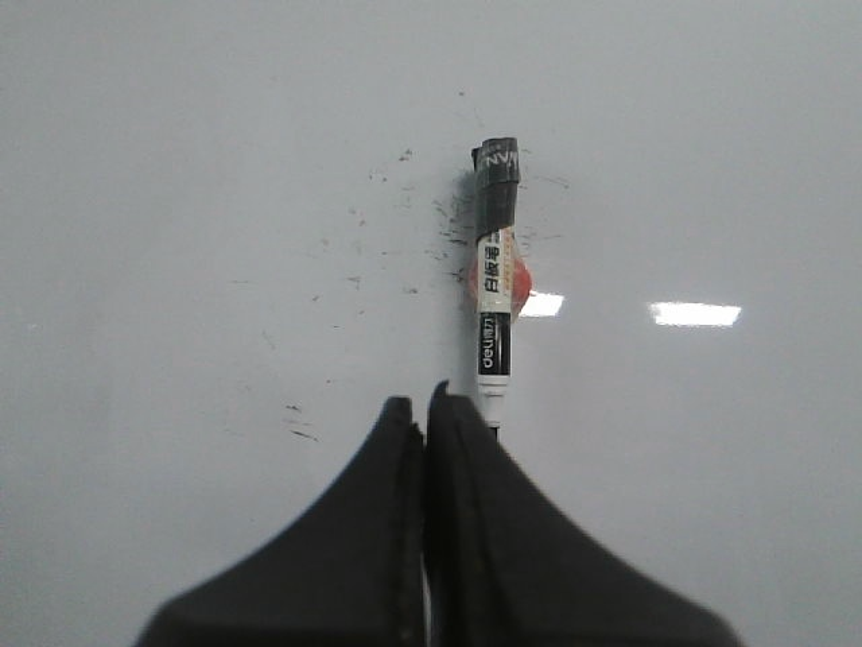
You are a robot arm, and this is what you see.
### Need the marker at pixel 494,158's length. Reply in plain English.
I'd put the marker at pixel 494,158 at 132 mm.

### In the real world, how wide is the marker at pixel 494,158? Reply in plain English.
Roughly 16 mm.

